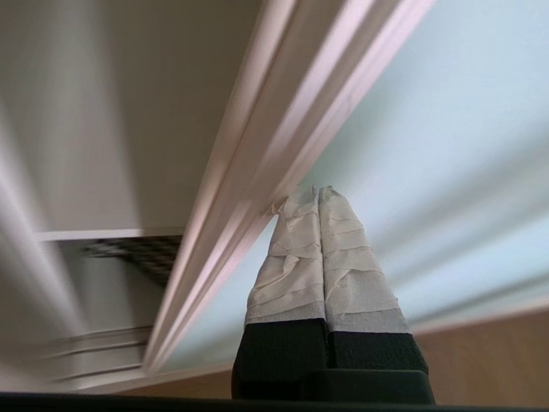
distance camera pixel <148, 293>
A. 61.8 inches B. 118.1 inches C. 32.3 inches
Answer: C
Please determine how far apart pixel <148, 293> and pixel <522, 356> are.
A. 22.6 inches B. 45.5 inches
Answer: B
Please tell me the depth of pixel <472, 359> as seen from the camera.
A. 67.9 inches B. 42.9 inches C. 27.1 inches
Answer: B
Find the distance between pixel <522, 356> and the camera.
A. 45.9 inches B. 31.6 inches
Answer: A
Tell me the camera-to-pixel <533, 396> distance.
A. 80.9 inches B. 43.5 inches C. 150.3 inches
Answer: B
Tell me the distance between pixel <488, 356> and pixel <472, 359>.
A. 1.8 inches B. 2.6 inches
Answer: B
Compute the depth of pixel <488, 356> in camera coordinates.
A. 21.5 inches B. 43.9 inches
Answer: B
